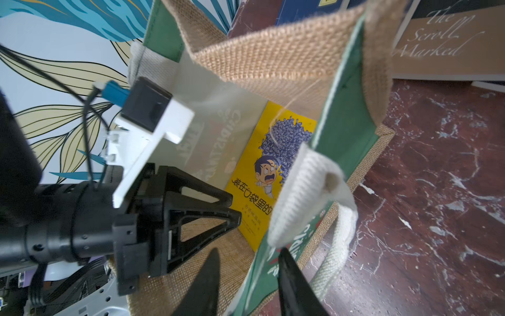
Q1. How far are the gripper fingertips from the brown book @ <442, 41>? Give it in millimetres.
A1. 296 millimetres.

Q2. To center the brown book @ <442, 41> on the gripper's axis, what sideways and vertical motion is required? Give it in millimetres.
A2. 218 millimetres right; 106 millimetres up.

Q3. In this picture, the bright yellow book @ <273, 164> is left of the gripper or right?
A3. Right.

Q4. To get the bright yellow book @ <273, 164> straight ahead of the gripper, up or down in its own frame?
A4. Down.

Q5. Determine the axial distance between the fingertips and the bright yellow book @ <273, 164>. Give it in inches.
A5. 7.3 inches.

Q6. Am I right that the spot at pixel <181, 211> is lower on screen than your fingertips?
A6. No.

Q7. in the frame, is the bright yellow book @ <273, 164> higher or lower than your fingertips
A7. Higher.

